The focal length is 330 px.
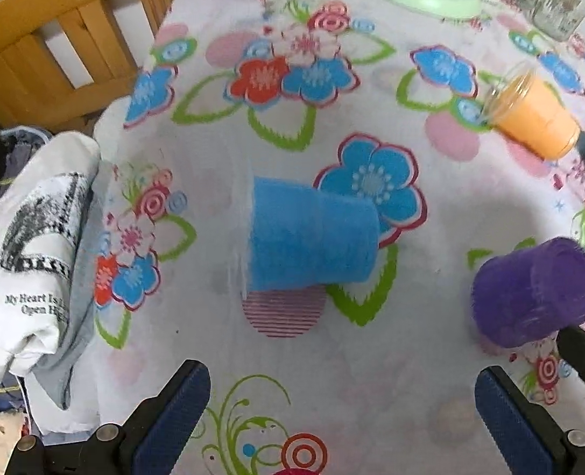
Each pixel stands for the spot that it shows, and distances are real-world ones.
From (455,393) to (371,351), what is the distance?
2.70 inches

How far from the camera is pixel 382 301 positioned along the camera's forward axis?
21.4 cm

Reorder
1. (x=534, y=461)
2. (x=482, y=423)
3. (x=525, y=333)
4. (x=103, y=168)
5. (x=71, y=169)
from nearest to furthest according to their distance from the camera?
(x=534, y=461)
(x=525, y=333)
(x=482, y=423)
(x=71, y=169)
(x=103, y=168)

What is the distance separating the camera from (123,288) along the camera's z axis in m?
0.223

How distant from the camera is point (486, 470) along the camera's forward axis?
6.49 inches

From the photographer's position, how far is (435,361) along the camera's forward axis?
0.649ft

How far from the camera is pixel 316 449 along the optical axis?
18.2cm

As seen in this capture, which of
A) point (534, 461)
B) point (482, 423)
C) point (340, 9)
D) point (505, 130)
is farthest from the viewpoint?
point (340, 9)

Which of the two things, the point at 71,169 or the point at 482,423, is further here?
the point at 71,169

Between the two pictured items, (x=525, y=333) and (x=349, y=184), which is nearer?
(x=525, y=333)

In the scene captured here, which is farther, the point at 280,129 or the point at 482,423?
the point at 280,129

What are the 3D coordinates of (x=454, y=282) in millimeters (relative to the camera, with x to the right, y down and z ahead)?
(116, 31, 216)

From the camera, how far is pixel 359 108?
0.271 metres

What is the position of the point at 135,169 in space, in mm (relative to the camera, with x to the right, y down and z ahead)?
(-136, -60, 258)

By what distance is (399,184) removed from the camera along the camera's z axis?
24.4cm

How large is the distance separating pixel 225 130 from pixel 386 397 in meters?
0.239

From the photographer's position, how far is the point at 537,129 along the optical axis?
21.9 centimetres

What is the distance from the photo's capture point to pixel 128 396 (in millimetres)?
196

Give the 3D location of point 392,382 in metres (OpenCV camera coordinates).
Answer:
(0.064, 0.095, 0.195)

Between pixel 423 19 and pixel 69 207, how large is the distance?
51.9cm

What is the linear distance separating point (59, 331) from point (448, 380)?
1.290 feet

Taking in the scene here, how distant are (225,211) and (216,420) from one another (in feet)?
0.481

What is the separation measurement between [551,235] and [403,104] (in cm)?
18.1
